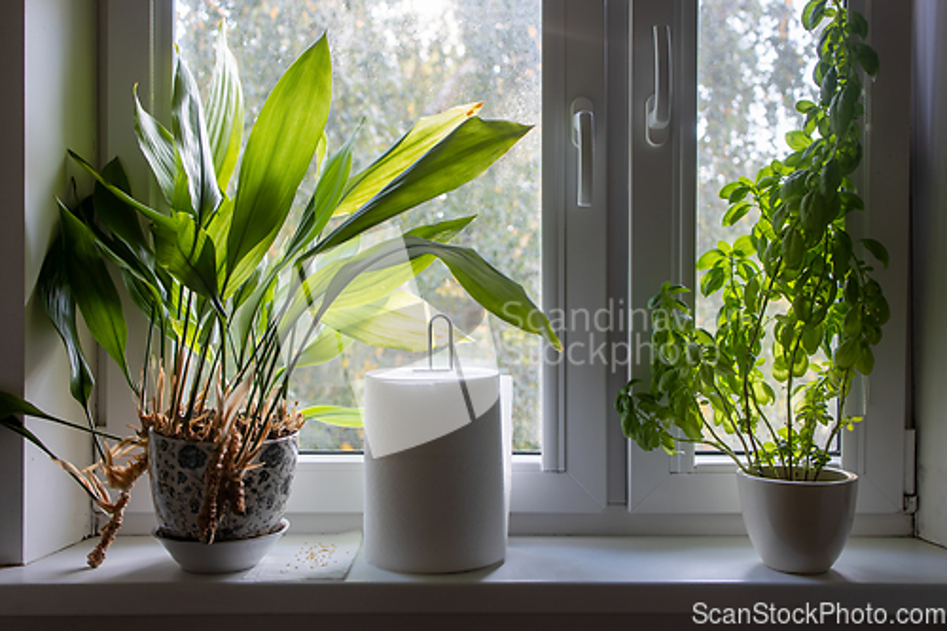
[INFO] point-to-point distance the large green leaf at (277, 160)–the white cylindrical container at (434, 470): 0.381m
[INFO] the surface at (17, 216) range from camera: 0.925m
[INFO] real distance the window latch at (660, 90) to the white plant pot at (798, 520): 0.550m
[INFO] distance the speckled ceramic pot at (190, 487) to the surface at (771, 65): 0.918m
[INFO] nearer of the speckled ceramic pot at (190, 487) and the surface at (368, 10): the speckled ceramic pot at (190, 487)
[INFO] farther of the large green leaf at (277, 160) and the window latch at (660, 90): the window latch
